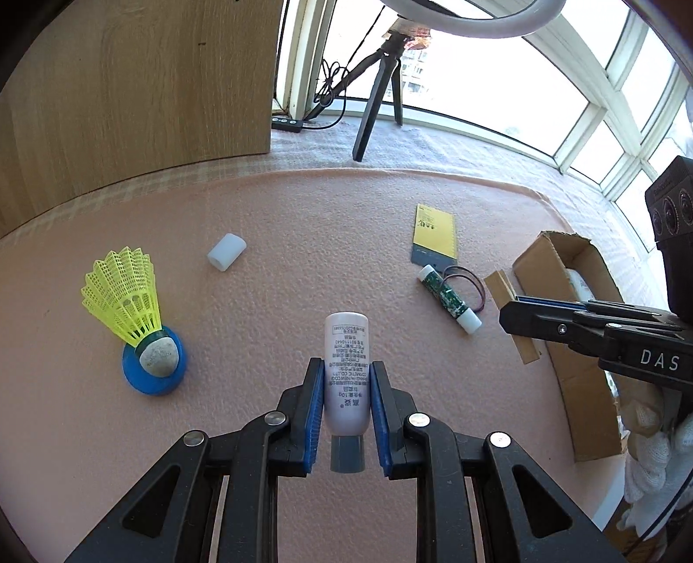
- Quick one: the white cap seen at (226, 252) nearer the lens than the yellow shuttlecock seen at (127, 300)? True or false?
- False.
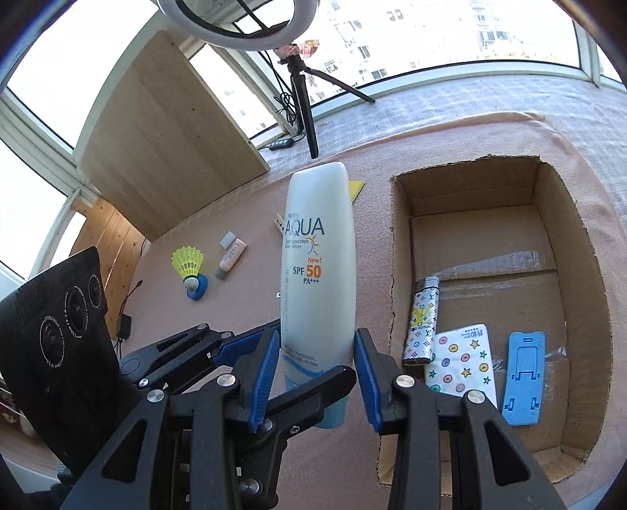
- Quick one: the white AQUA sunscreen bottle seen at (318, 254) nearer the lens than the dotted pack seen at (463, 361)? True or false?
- True.
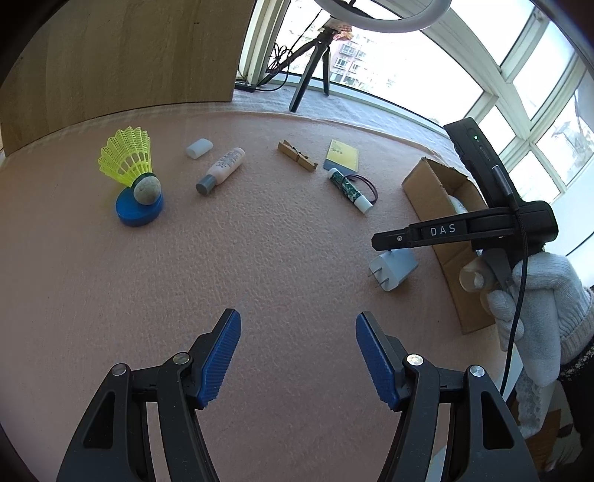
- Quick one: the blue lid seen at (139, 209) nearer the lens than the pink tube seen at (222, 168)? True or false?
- True.
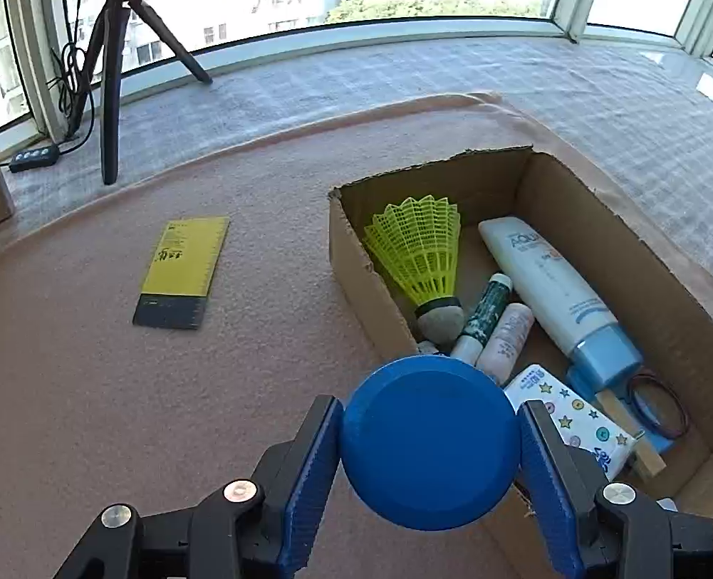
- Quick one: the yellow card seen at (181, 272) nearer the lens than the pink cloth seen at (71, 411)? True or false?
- False.
